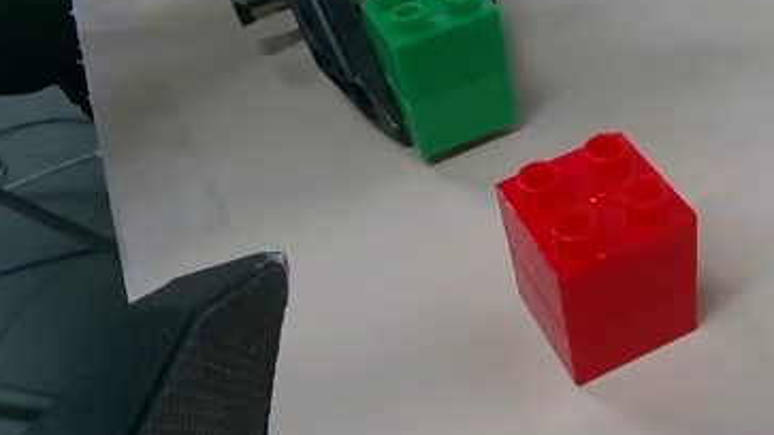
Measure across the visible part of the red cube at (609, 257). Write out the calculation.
Real span ≈ 4.5 cm
Endpoints: (560, 156), (653, 348)
Span in the image = √((653 - 560)² + (348 - 156)²) = 213 px
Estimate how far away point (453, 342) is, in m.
0.192
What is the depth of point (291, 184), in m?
0.242
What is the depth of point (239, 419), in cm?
8.3
